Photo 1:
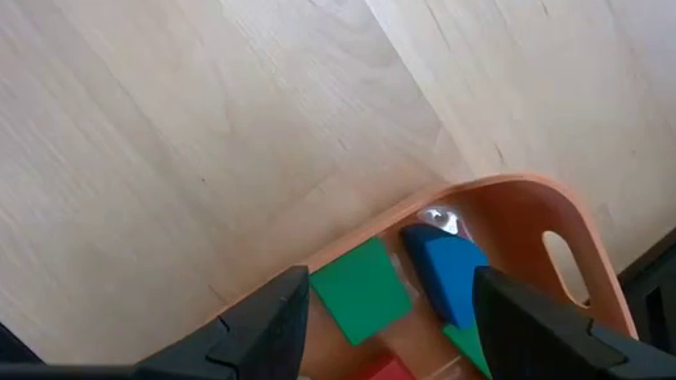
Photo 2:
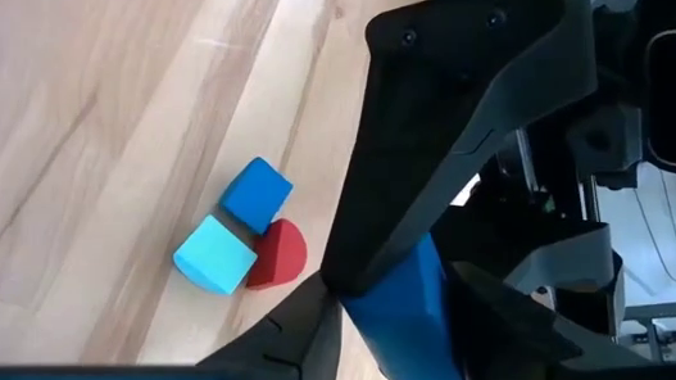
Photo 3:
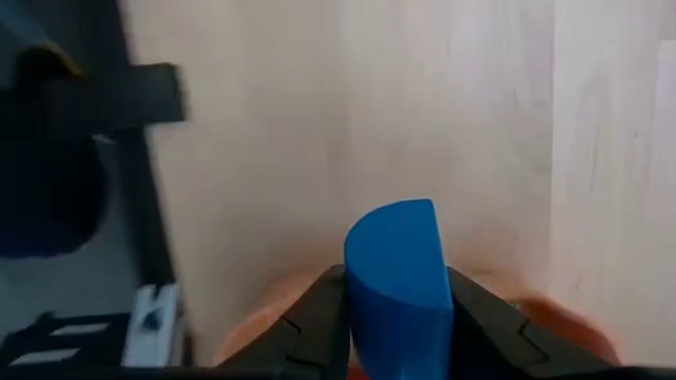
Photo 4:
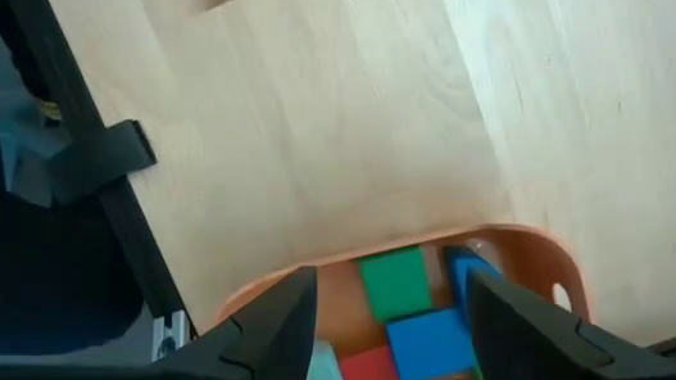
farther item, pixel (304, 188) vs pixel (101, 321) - Pixel (101, 321)
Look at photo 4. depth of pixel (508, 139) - 21.3 centimetres
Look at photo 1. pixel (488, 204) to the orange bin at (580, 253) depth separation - 3.1 centimetres
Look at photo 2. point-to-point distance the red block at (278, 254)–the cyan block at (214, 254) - 3.5 centimetres
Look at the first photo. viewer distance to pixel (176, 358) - 6.0 centimetres
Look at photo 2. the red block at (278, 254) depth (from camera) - 23.8 centimetres
